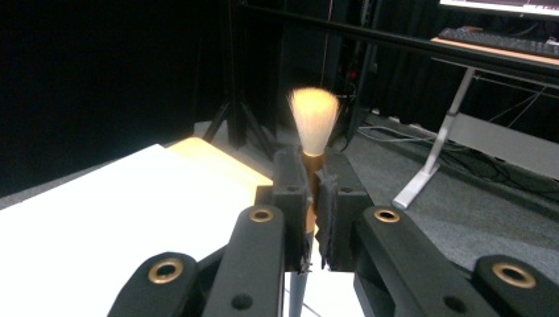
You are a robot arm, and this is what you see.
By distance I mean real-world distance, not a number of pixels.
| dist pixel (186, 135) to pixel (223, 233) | 1.21 m |
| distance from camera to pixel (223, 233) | 0.44 m |
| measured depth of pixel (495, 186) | 1.57 m |
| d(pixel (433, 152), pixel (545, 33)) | 0.64 m |
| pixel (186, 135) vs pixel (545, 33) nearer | Pixel (545, 33) |
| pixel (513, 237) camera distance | 1.29 m |
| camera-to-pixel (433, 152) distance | 1.50 m |
